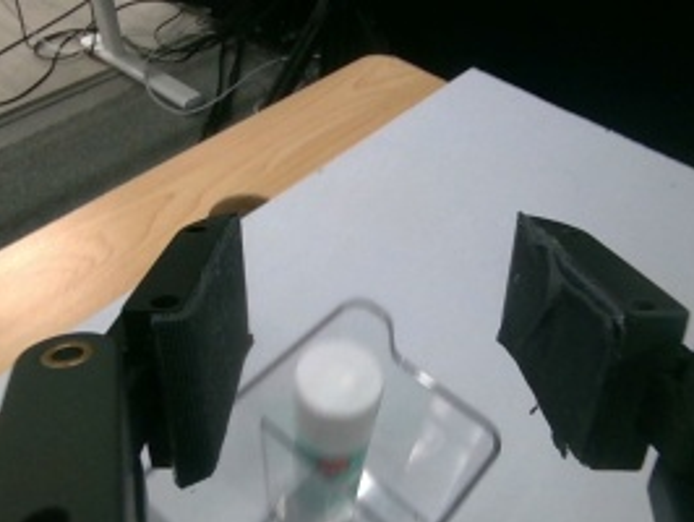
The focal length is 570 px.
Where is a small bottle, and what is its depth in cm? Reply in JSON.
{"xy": [330, 437], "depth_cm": 16.2}
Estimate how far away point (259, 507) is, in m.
0.232
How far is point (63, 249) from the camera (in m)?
0.346
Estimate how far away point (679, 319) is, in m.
0.080
